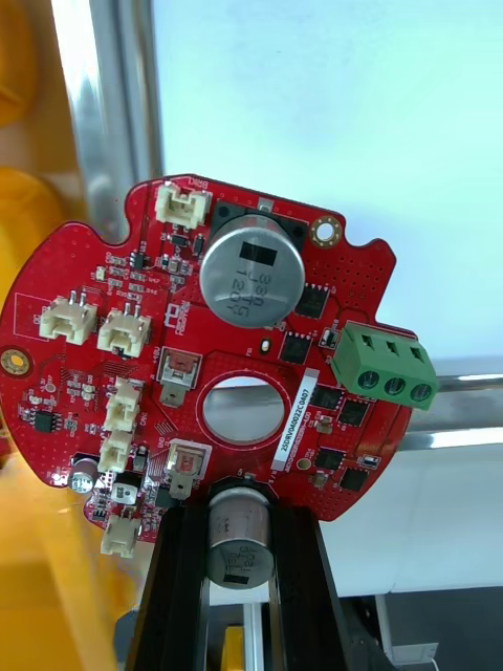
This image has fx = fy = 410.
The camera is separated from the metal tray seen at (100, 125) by 5 inches.
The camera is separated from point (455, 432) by 8 inches.
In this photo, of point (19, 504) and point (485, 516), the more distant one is point (485, 516).
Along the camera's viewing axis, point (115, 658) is 8 inches out.
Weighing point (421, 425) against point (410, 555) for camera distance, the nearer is point (421, 425).
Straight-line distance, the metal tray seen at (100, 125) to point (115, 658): 10 inches.
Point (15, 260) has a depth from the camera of 7 inches.
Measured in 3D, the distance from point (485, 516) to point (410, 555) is 2 inches.
